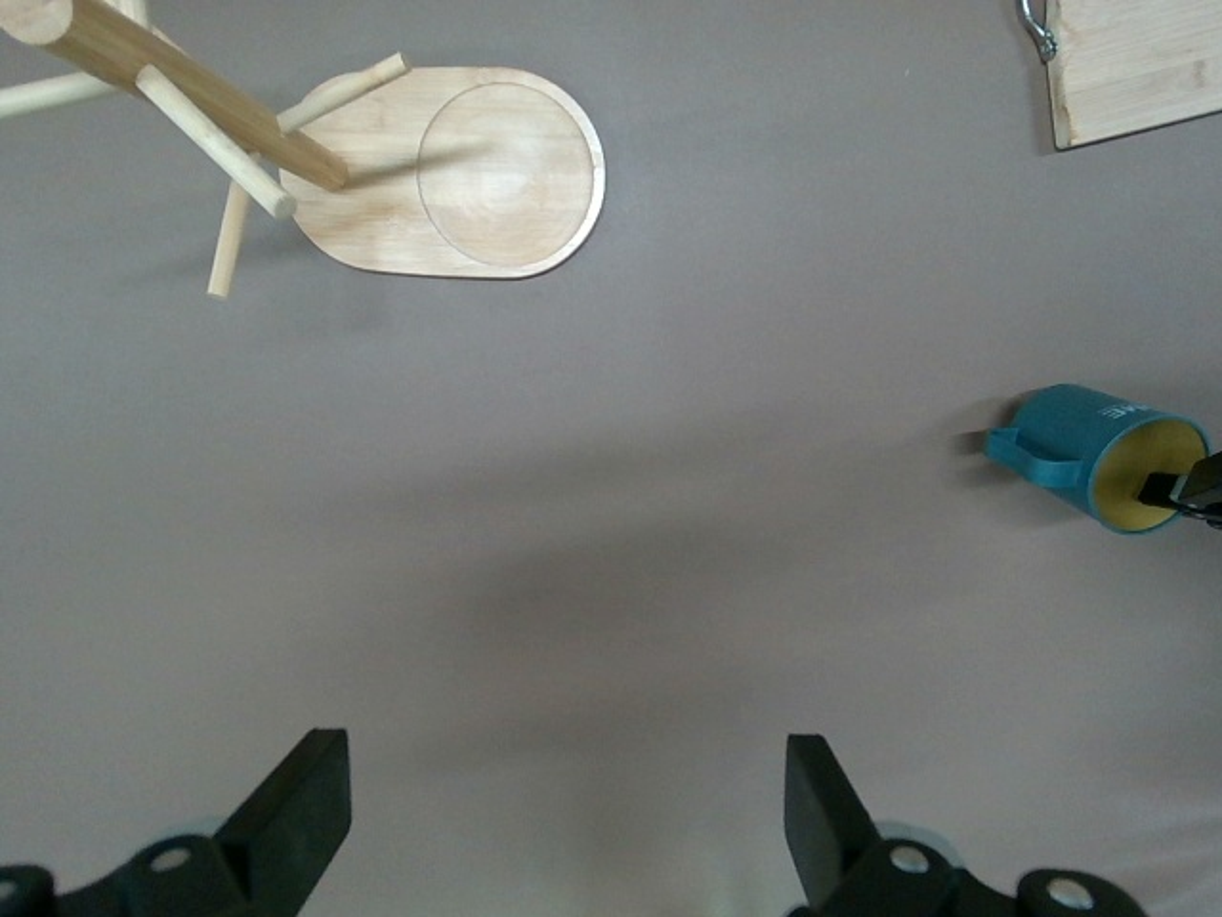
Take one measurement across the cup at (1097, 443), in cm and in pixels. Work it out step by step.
Actual size ~ 7.4 cm
Endpoints: (1068, 502), (1120, 399)
Apparent size = sqrt((1120 - 1068)**2 + (502 - 399)**2) = 115 px
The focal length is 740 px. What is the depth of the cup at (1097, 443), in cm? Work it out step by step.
Depth = focal length * actual size / apparent size = 740 * 7.4 / 115 = 47.6 cm
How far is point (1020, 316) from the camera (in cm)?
55.5
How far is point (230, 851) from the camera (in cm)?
11.2
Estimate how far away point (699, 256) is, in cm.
53.1
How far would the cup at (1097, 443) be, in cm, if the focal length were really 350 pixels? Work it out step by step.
Depth = focal length * actual size / apparent size = 350 * 7.4 / 115 = 22.5 cm
